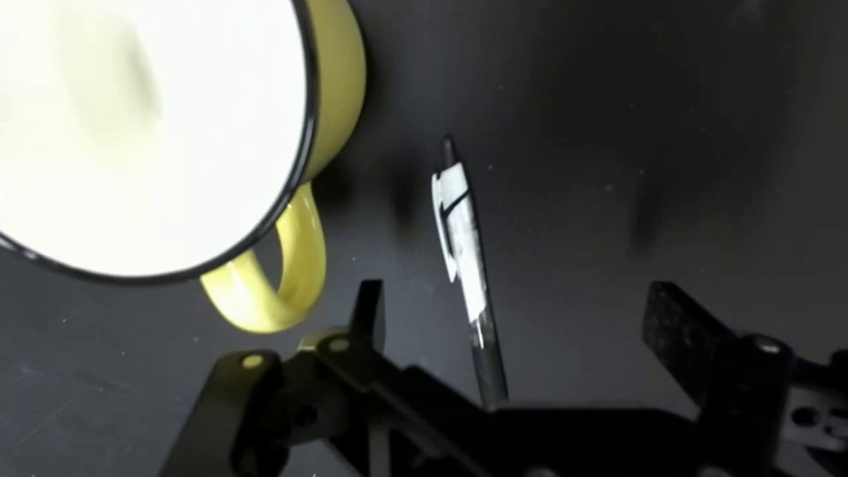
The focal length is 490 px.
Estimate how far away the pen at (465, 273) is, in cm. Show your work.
Physical size ~ 1.6 cm
Opposite edges: (448, 277), (485, 269)
Size in pixels = sqrt((485 - 448)**2 + (277 - 269)**2) = 38 px
Depth = focal length * physical size / size in pixels = 490 * 1.6 / 38 = 20.6 cm
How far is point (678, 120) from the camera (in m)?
0.178
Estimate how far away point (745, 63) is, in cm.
17.0
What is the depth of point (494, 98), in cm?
17.9
